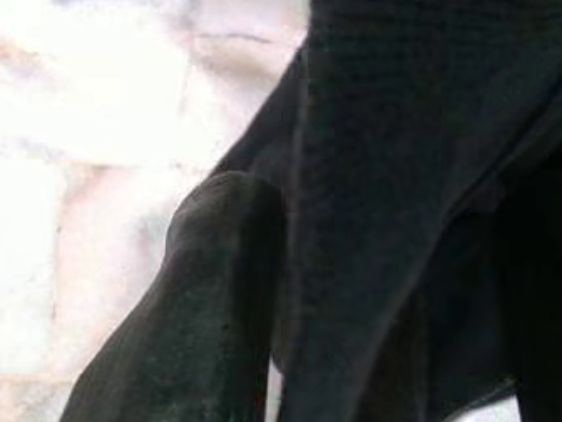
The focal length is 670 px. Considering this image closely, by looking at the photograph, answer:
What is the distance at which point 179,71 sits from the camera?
0.883 m

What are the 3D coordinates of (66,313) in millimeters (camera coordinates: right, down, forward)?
(-229, 111, 753)

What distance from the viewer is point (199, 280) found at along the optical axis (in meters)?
0.068

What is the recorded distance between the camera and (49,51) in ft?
2.912

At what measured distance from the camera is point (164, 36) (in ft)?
2.967

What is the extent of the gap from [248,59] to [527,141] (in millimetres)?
832

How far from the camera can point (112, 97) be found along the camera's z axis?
0.863m

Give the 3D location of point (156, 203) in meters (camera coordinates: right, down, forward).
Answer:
(-0.144, -0.009, 0.808)

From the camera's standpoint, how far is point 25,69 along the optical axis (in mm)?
875

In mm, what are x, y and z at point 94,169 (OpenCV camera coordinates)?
(-219, -49, 822)

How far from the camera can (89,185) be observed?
0.813m

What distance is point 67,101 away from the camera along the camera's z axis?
2.815 ft

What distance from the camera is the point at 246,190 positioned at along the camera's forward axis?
85mm
